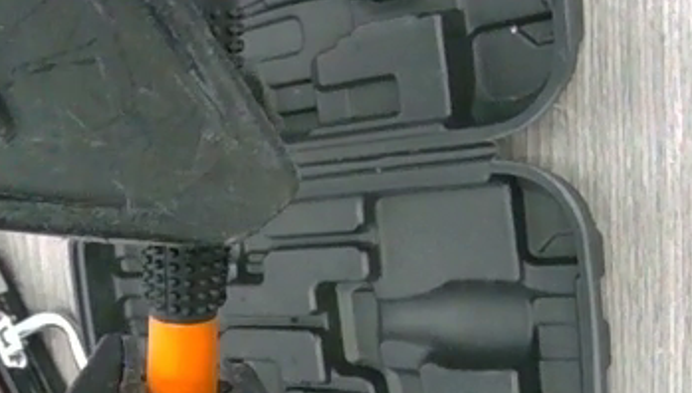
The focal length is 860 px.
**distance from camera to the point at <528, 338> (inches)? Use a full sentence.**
In this image, the depth of the point at <528, 338> is roughly 13.1 in.

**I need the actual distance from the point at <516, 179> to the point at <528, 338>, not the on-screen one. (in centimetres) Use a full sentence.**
Taking depth into account, the point at <516, 179> and the point at <528, 338> are 6.0 cm apart.

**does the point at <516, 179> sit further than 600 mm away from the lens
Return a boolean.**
False

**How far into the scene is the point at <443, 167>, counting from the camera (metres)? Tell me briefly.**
The depth of the point at <443, 167> is 0.321 m.

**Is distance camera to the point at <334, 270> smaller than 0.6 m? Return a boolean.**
True

